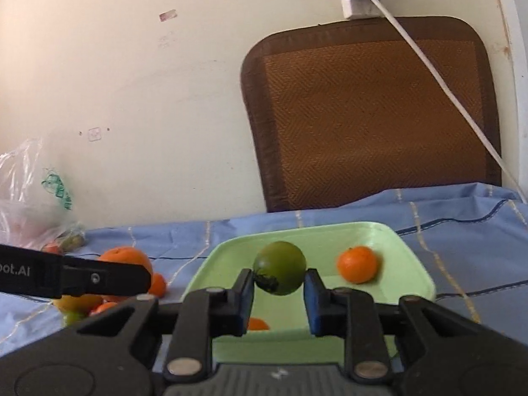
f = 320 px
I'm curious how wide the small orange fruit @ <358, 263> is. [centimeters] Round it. About 4 cm.
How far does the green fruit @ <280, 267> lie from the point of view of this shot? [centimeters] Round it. About 14 cm.
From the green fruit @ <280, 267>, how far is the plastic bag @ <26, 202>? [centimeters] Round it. About 64 cm.
